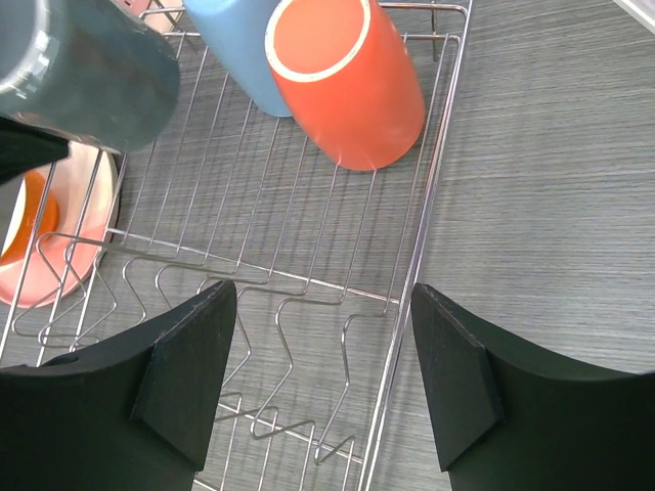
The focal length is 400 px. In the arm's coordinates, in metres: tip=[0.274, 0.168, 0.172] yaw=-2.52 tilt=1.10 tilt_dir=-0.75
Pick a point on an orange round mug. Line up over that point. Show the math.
Orange round mug: at (344, 72)
Where the gripper would land: (400, 307)
Error right in the picture ~ 0.001 m
Error up in the picture ~ 0.108 m
Picture right, in the arm's axes = (cos(yaw), sin(yaw)) = (cos(-2.52), sin(-2.52)) = (-0.813, -0.582)
Picture up, in the arm's axes = (-sin(yaw), cos(yaw)) = (0.582, -0.813)
Move = error right * picture right + error up * picture up = 0.001 * (-0.813, -0.582) + 0.108 * (0.582, -0.813) = (0.062, -0.088) m
Target = tip + move = (0.274, 0.168) + (0.062, -0.088) = (0.336, 0.080) m
Distance to move = sqrt(0.062**2 + (-0.088)**2) = 0.108 m
Lined up before moving (within 0.02 m)? 0.108 >= 0.02, so no
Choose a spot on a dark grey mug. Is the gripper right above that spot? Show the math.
Dark grey mug: at (89, 76)
Where the gripper would land: (400, 307)
Error right in the picture ~ -0.123 m
Error up in the picture ~ 0.112 m
Picture right, in the arm's axes = (cos(yaw), sin(yaw)) = (cos(-2.52), sin(-2.52)) = (-0.813, -0.582)
Picture up, in the arm's axes = (-sin(yaw), cos(yaw)) = (0.582, -0.813)
Move = error right * picture right + error up * picture up = -0.123 * (-0.813, -0.582) + 0.112 * (0.582, -0.813) = (0.165, -0.019) m
Target = tip + move = (0.274, 0.168) + (0.165, -0.019) = (0.439, 0.149) m
Distance to move = sqrt(0.165**2 + (-0.019)**2) = 0.166 m
Lined up (within 0.02 m)? 0.166 >= 0.02, so no
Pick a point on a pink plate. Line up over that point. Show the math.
Pink plate: at (72, 179)
Where the gripper would land: (400, 307)
Error right in the picture ~ -0.340 m
Error up in the picture ~ 0.135 m
Picture right, in the arm's axes = (cos(yaw), sin(yaw)) = (cos(-2.52), sin(-2.52)) = (-0.813, -0.582)
Picture up, in the arm's axes = (-sin(yaw), cos(yaw)) = (0.582, -0.813)
Move = error right * picture right + error up * picture up = -0.340 * (-0.813, -0.582) + 0.135 * (0.582, -0.813) = (0.355, 0.088) m
Target = tip + move = (0.274, 0.168) + (0.355, 0.088) = (0.629, 0.256) m
Distance to move = sqrt(0.355**2 + 0.088**2) = 0.366 m
Lined up before moving (within 0.02 m)? 0.366 >= 0.02, so no
